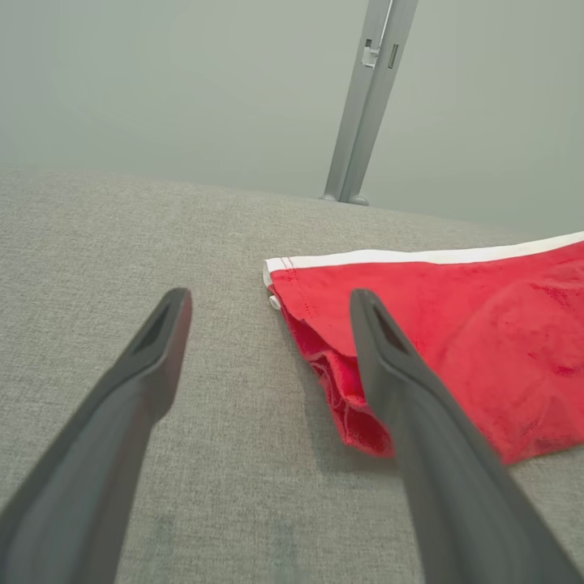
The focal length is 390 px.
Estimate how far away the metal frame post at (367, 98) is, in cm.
66.3
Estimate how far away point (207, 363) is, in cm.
21.8
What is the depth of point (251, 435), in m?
0.188
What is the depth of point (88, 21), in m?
0.595
